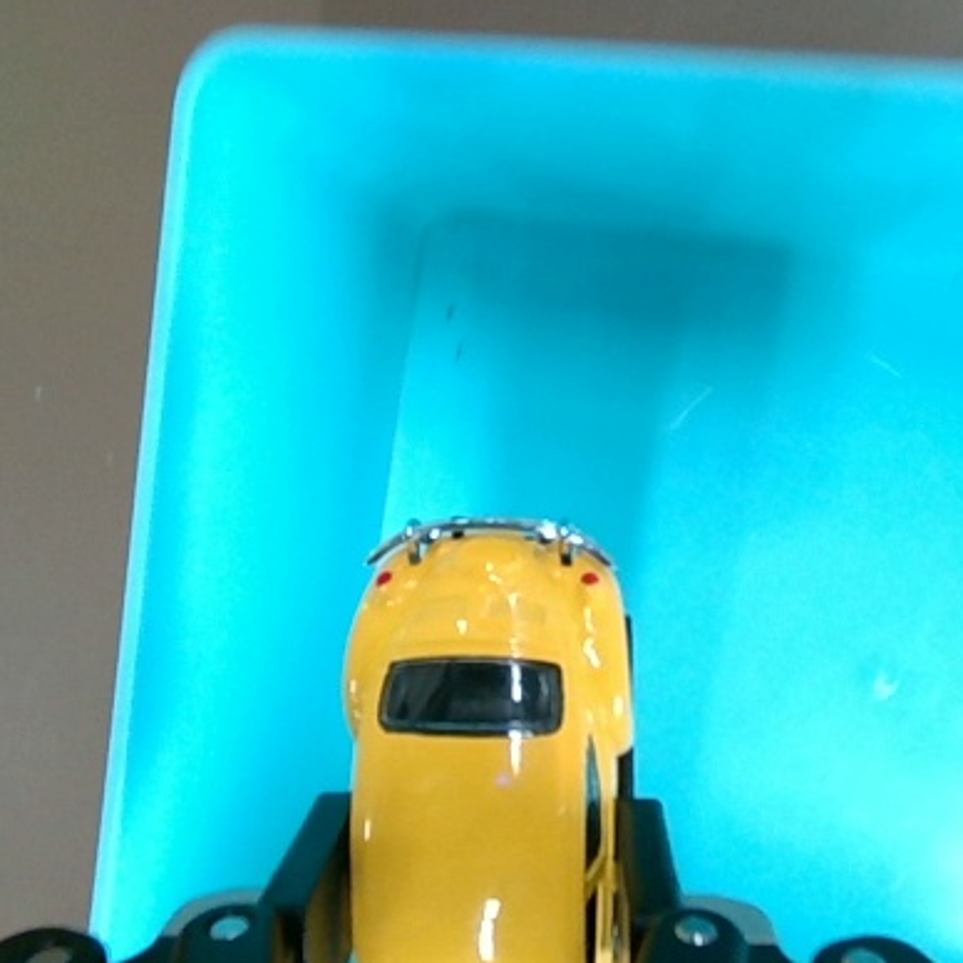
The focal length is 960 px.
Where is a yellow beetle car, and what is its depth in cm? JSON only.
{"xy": [487, 649], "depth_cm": 14.0}
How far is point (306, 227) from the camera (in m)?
0.232
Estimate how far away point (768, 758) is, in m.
0.267
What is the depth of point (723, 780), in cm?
27.1
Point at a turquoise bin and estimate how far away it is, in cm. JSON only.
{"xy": [929, 378], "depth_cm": 24.7}
